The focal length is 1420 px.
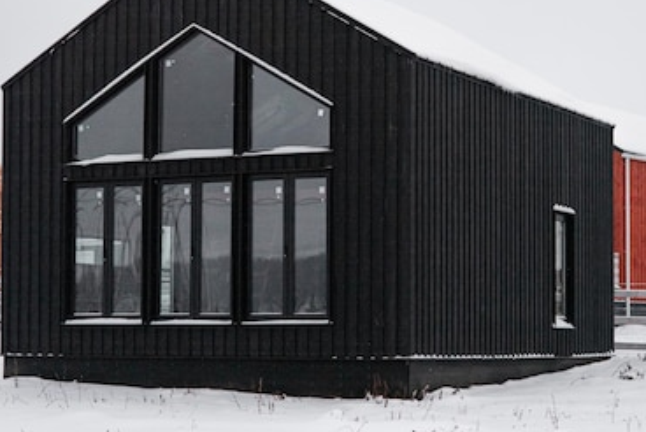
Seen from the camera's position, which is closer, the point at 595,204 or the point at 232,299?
the point at 232,299

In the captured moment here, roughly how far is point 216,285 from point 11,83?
198 inches

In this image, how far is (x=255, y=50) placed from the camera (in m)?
19.9

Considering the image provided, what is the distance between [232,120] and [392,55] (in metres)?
2.70

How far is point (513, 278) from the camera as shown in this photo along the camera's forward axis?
2159 cm

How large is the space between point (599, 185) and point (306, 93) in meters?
8.02

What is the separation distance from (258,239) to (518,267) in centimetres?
445

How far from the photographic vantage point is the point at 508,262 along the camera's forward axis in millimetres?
21395

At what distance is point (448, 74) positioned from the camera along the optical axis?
771 inches

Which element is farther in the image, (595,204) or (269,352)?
(595,204)

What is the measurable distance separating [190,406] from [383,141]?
167 inches

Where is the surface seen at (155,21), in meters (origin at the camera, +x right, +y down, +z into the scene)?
(-2.46, -2.85, 20.96)

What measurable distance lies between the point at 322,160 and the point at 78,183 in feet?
14.0

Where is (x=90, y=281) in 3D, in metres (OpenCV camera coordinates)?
(-3.44, 0.97, 21.31)

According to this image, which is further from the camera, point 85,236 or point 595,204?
point 595,204

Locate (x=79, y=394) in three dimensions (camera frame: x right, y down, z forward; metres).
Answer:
(-3.38, 2.47, 20.11)

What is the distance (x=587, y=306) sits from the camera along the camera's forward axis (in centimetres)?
2462

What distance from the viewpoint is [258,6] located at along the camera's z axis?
785 inches

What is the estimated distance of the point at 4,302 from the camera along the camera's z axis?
22198mm

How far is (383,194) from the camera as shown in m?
18.7

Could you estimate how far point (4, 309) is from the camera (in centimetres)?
2220
